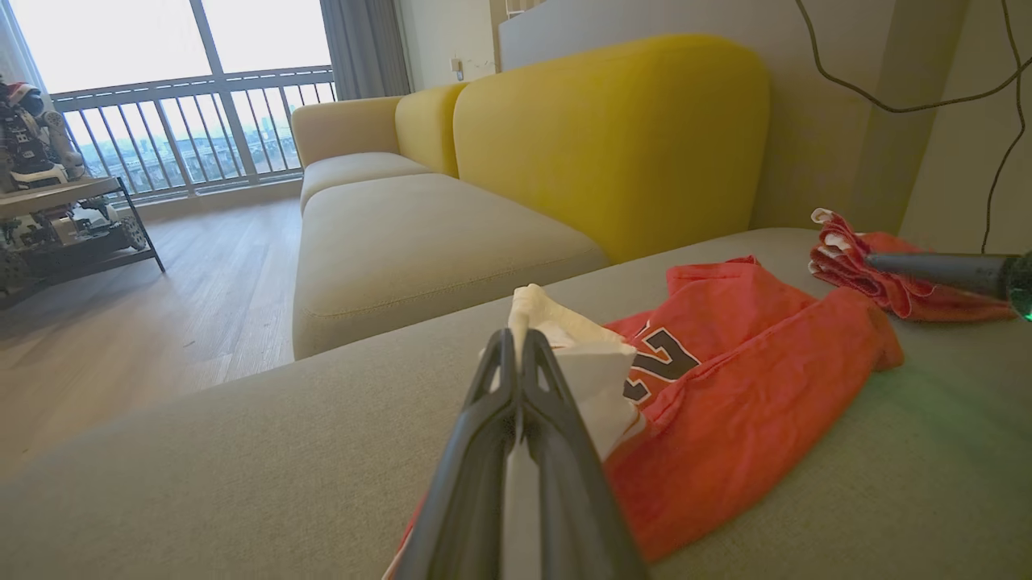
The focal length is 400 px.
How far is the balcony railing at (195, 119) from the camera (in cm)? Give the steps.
Real span: about 86.3 cm
Opposite edges: (191, 78), (204, 192)
Span in the image = sqrt((204 - 191)^2 + (192 - 78)^2) = 115 px
Depth = focal length * real span / span in the image = 400 * 86.3 / 115 = 300.2 cm
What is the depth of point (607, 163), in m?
0.753
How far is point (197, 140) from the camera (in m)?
3.047
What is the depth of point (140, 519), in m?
0.246
